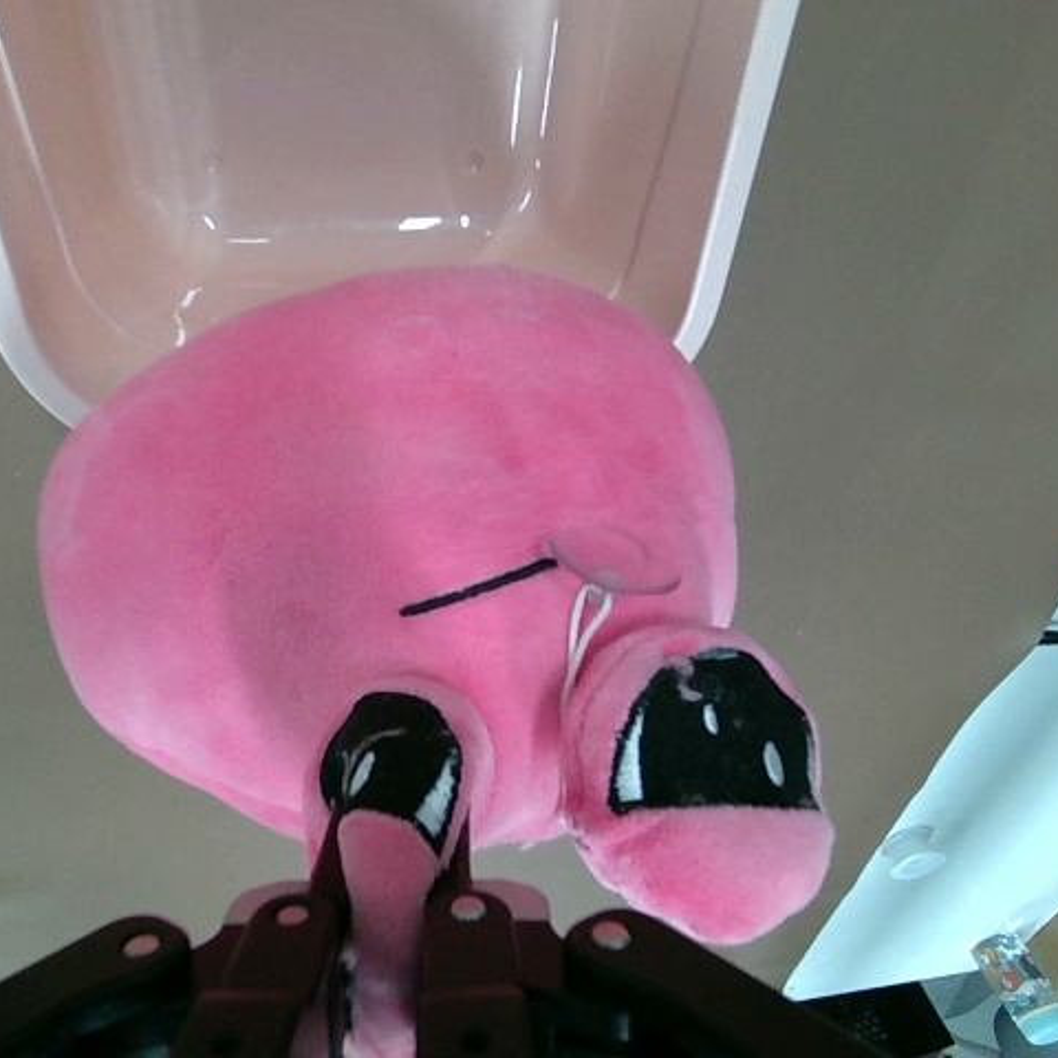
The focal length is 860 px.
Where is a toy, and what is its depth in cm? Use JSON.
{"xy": [391, 549], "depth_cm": 18.8}
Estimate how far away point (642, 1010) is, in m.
0.098
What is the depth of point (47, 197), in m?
0.272
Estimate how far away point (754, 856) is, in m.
0.145
